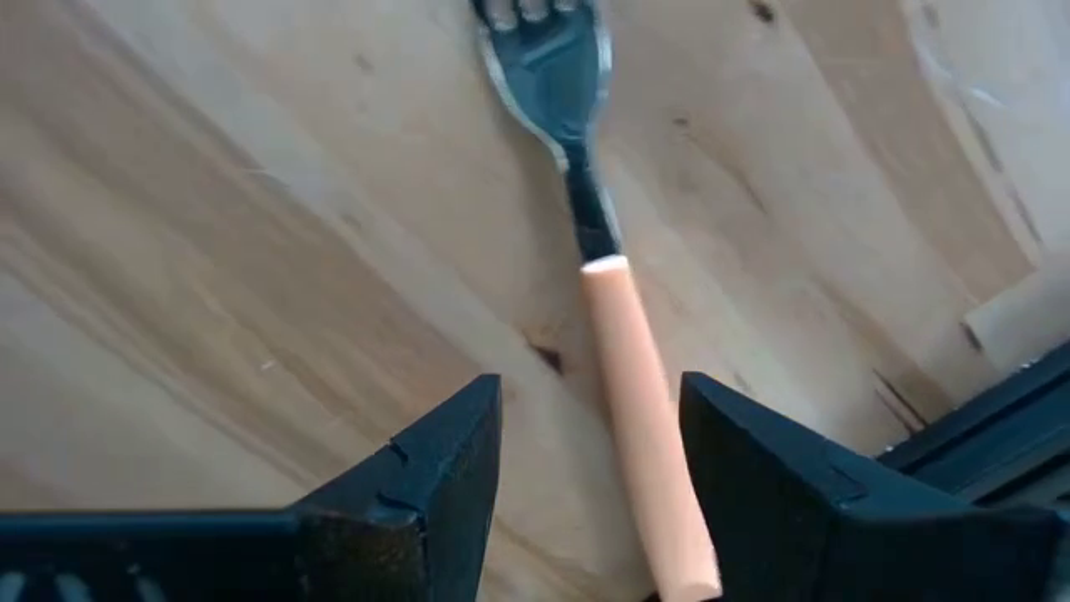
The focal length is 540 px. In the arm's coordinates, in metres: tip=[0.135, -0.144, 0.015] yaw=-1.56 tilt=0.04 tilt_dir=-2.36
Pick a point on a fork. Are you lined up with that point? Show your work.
Fork: pixel (606, 301)
Going straight down, the gripper lands at: (585, 333)
Gap right in the image: about 0.005 m
Gap up in the image: about 0.009 m
Image right, in the arm's axes = (cos(yaw), sin(yaw)) = (cos(-1.56), sin(-1.56)) = (0.011, -1.000)
Image up, in the arm's axes = (-sin(yaw), cos(yaw)) = (1.000, 0.011)
Move = gap right * image right + gap up * image up = 0.005 * (0.011, -1.000) + 0.009 * (1.000, 0.011) = (0.009, -0.005) m
Goal = tip + move = (0.135, -0.144) + (0.009, -0.005) = (0.144, -0.149) m
Distance to move = sqrt(0.009^2 + (-0.005)^2) = 0.010 m
Lined up (within 0.02 m)? 0.010 < 0.02, so yes
